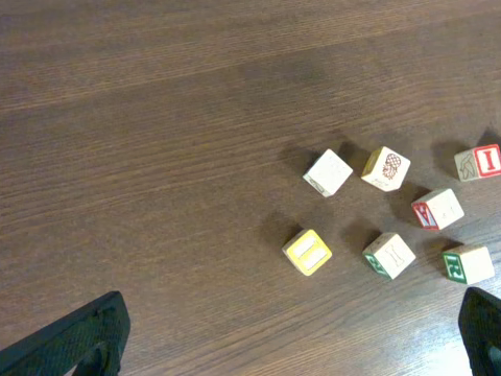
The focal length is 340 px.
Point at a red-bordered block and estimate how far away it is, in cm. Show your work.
Location: (486, 153)
Opposite edges: (485, 146), (492, 176)
Apparent size = √((492 - 485)² + (176 - 146)²) = 31 px
Physical size ≈ 3.0 cm
Depth = focal length × physical size / apparent size = 340 × 3.0 / 31 = 32.9 cm
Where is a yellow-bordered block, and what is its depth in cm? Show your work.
Location: (308, 252)
Opposite edges: (295, 237), (319, 266)
Apparent size = √((319 - 295)² + (266 - 237)²) = 38 px
Physical size ≈ 3.3 cm
Depth = focal length × physical size / apparent size = 340 × 3.3 / 38 = 29.5 cm
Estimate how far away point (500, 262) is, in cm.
35.7
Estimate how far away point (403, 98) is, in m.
0.360
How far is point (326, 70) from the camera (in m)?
0.349
